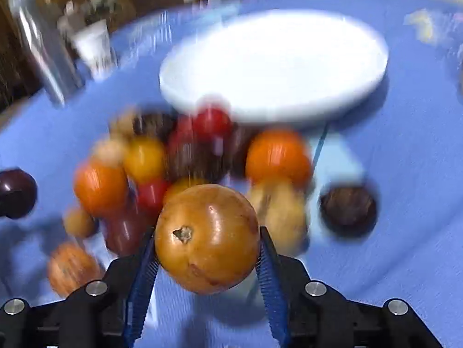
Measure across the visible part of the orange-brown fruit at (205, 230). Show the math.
Physical span ≈ 4.4 cm
Edges: (199, 184), (214, 292)
Span in pixels = √((214 − 199)² + (292 − 184)²) = 109 px
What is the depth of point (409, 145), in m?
0.195
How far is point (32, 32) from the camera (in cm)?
36.6
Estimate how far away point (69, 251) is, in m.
0.177
